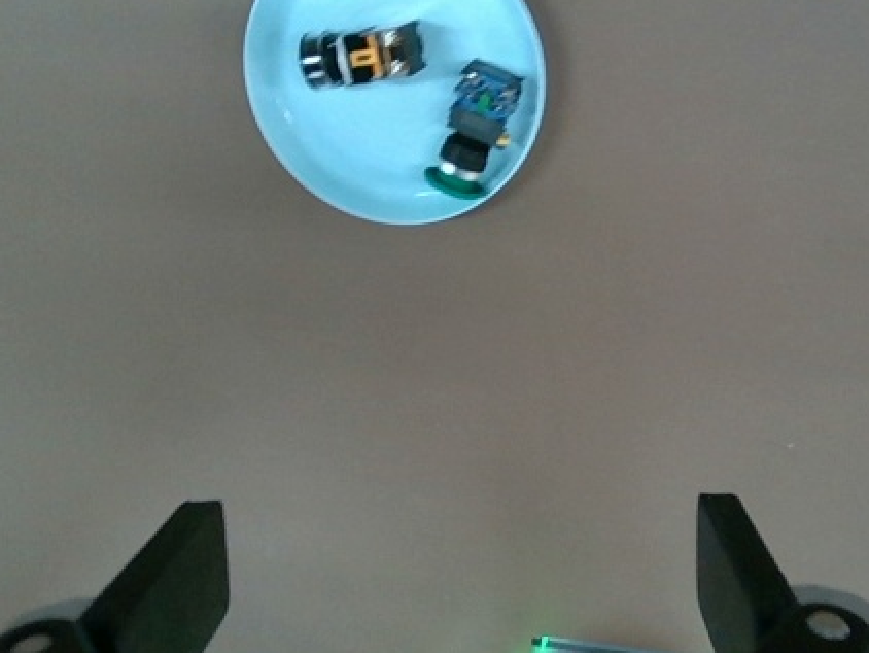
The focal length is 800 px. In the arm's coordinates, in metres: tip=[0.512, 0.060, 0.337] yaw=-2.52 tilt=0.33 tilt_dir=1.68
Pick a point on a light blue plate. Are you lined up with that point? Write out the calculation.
Light blue plate: at (357, 145)
Spot straight below the gripper: (593, 104)
Error right in the image ≈ -0.149 m
Error up in the image ≈ -0.028 m
Image right, in the arm's axes = (cos(yaw), sin(yaw)) = (cos(-2.52), sin(-2.52)) = (-0.813, -0.582)
Image up, in the arm's axes = (-sin(yaw), cos(yaw)) = (0.582, -0.813)
Move = error right × image right + error up × image up = -0.149 × (-0.813, -0.582) + (-0.028) × (0.582, -0.813) = (0.105, 0.109) m
Target = tip + move = (0.512, 0.060) + (0.105, 0.109) = (0.617, 0.169) m
Length of the move = √(0.105² + 0.109²) = 0.151 m
Lined up (within 0.02 m)? 0.151 ≥ 0.02, so no
